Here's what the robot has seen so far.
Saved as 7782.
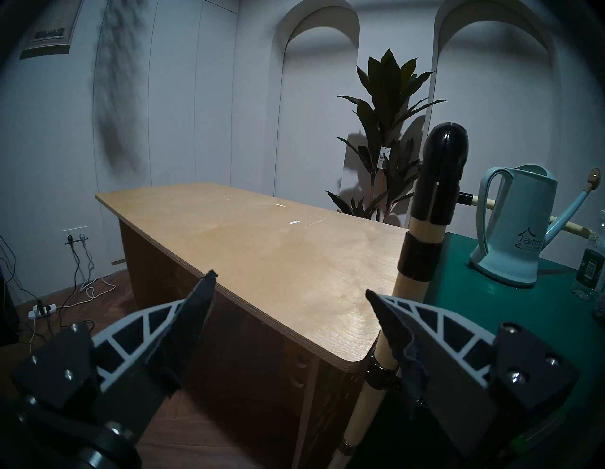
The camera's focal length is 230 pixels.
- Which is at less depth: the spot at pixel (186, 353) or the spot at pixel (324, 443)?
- the spot at pixel (186, 353)
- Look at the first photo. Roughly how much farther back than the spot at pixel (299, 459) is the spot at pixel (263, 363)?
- 22.3 inches
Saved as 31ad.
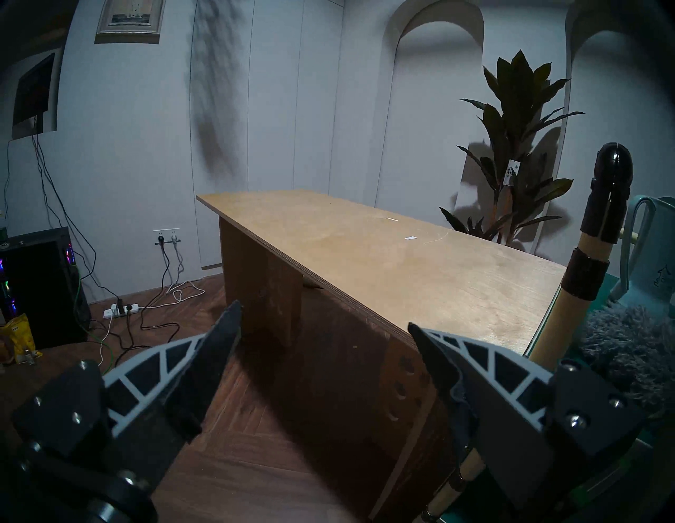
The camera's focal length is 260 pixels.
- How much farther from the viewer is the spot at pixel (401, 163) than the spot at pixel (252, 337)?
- 25.8 inches
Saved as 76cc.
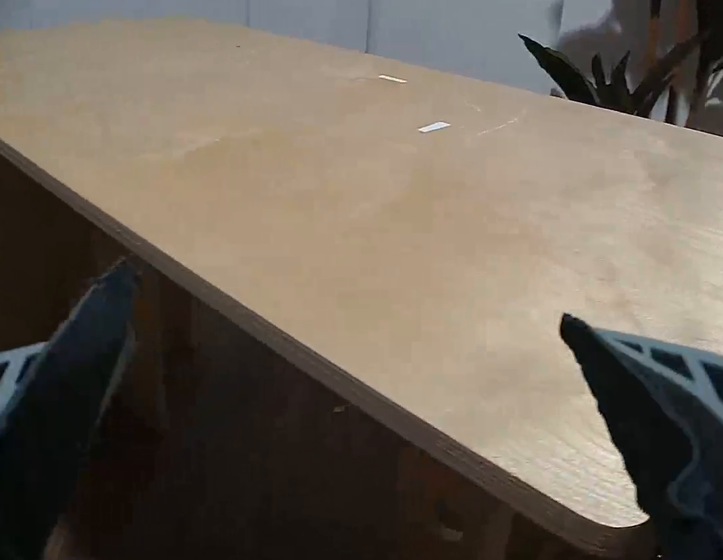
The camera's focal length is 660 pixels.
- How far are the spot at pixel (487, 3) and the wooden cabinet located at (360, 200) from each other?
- 63.6 inches
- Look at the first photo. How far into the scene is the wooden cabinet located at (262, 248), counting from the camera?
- 20.0 inches
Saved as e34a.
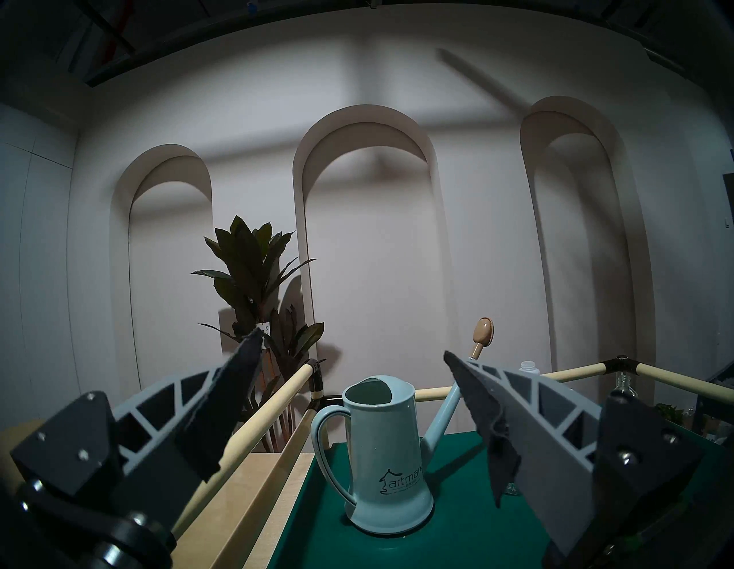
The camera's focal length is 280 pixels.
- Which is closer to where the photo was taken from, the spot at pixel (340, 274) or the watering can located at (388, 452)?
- the watering can located at (388, 452)
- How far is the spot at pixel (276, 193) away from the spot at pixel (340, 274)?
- 23.3 inches
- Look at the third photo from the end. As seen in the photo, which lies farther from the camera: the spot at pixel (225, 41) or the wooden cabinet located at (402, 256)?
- the spot at pixel (225, 41)
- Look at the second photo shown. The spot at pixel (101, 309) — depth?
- 56.6 inches
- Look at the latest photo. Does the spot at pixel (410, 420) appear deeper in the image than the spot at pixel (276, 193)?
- no
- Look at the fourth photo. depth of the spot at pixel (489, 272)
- 57.2 inches
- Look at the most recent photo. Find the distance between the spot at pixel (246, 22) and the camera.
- 62.8 inches
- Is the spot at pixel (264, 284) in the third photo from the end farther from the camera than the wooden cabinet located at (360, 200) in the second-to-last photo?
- yes
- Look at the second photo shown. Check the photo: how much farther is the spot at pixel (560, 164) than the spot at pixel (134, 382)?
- 46.3 inches
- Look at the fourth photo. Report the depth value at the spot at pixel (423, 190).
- 66.2 inches
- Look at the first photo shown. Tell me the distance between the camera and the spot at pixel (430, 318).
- 3.1 inches
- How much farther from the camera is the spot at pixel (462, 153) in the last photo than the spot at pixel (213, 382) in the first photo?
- 21.6 inches
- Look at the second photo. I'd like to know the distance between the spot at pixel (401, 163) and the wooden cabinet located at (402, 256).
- 68.0 inches
